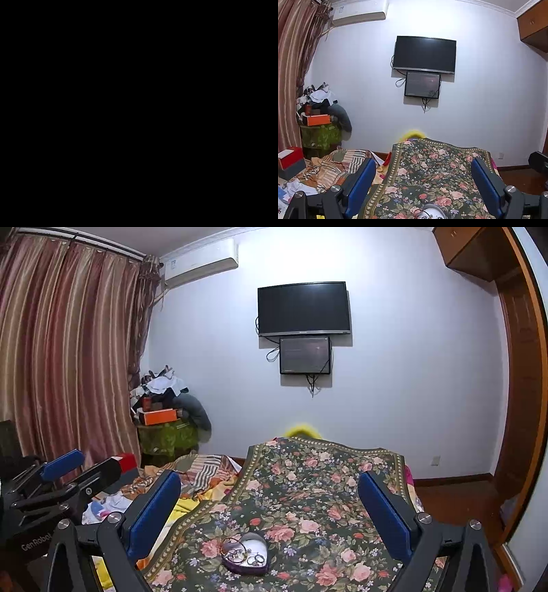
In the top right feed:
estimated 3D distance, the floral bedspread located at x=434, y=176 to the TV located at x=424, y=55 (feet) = 4.5
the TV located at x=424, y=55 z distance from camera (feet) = 5.3
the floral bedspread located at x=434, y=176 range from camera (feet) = 2.3
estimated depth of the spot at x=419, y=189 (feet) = 1.6
